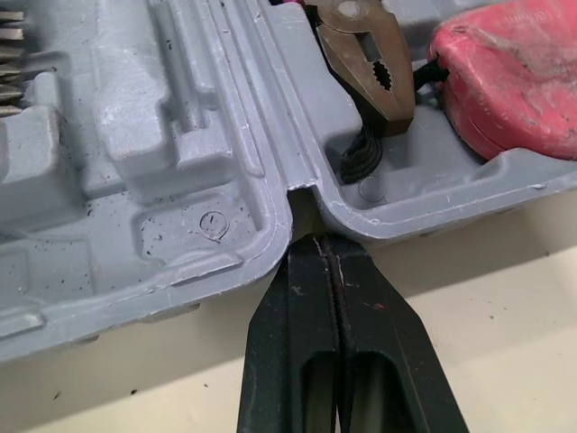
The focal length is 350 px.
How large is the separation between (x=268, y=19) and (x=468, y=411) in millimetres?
132

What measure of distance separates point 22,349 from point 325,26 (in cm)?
12.1

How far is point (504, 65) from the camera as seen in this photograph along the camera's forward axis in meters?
0.106

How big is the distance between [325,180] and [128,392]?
0.241ft

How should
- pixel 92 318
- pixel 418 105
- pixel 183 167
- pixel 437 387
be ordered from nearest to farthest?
pixel 437 387 → pixel 92 318 → pixel 183 167 → pixel 418 105

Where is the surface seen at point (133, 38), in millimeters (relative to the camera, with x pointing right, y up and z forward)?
(-50, 58, 113)

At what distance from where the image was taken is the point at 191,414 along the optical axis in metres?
0.087

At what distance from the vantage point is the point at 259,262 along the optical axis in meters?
0.081

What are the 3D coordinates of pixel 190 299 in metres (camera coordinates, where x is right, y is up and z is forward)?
(-0.022, -0.018, 0.078)

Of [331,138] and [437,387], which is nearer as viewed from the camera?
[437,387]

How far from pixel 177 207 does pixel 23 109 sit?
0.050m

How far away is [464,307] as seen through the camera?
0.331 feet

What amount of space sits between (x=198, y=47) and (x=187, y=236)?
6.3cm

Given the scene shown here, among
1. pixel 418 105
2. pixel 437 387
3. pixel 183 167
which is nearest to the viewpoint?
pixel 437 387

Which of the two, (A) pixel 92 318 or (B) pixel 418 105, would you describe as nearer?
(A) pixel 92 318

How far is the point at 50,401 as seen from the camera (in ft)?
0.281

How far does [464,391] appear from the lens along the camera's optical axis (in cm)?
9.3

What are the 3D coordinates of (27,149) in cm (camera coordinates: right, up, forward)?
(-7.0, 1.8, 9.3)

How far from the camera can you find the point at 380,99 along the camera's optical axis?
0.108 metres

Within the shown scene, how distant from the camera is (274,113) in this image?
0.101 meters

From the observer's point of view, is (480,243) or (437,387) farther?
(480,243)

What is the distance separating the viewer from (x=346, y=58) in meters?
0.112

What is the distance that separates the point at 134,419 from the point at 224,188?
6.5 cm
